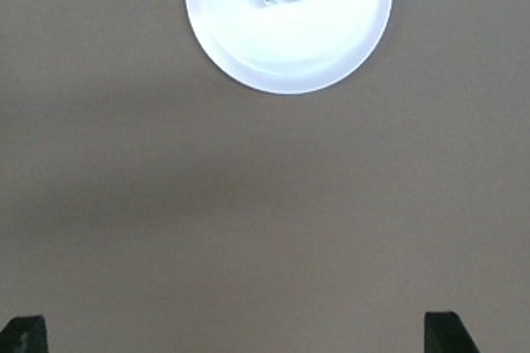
Tell me how far the end effector's fingertips are from the plate located at <298, 45>. In centimetres, please. Just the number.
Answer: 44.1
